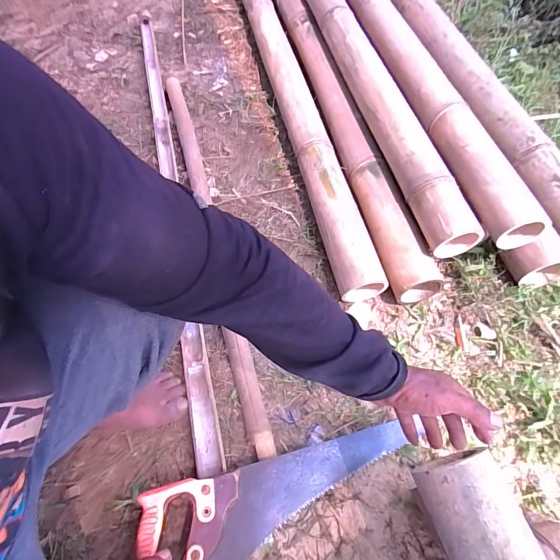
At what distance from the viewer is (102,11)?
1330 mm

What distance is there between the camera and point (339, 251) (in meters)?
0.667

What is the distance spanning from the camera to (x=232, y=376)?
62.6cm

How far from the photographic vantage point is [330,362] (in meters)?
0.377

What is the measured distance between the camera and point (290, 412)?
612 millimetres

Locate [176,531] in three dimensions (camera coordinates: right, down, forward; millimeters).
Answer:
(-151, 361, 519)

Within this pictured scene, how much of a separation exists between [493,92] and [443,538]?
3.057 ft

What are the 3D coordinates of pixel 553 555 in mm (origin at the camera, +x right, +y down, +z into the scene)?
(274, 279, 393)

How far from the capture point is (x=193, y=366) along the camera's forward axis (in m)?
0.625

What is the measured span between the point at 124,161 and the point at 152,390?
49.0cm

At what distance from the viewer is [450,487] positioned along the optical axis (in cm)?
37.2

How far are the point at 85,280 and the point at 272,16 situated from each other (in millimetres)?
1233

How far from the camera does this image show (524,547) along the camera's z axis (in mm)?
353

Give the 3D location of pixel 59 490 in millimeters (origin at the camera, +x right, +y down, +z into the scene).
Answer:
(-340, 323, 542)

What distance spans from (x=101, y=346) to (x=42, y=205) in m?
0.167

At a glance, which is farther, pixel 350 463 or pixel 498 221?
pixel 498 221

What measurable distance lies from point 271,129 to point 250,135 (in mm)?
60

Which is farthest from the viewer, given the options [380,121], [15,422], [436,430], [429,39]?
[429,39]

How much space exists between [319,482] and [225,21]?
1384 millimetres

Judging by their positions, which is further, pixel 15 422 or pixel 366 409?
pixel 366 409

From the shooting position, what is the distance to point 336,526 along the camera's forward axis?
529 millimetres

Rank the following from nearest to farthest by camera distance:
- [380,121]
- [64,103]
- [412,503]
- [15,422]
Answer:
[64,103] < [15,422] < [412,503] < [380,121]

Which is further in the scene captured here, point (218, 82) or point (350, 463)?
point (218, 82)
